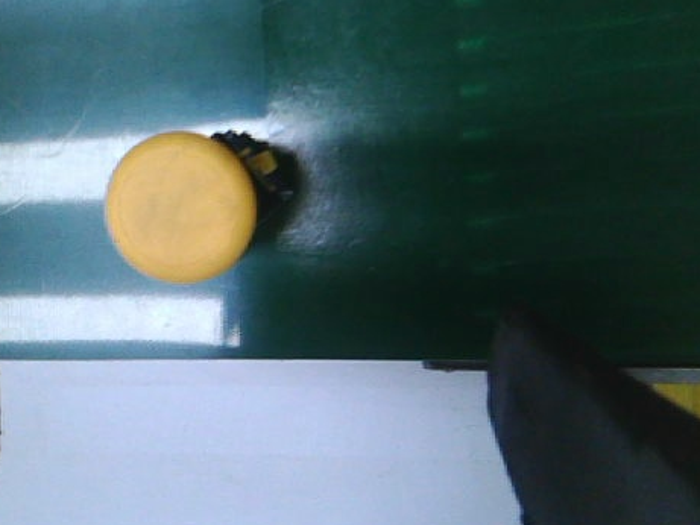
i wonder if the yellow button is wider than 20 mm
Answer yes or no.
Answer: yes
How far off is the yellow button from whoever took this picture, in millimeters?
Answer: I'd say 181 mm.
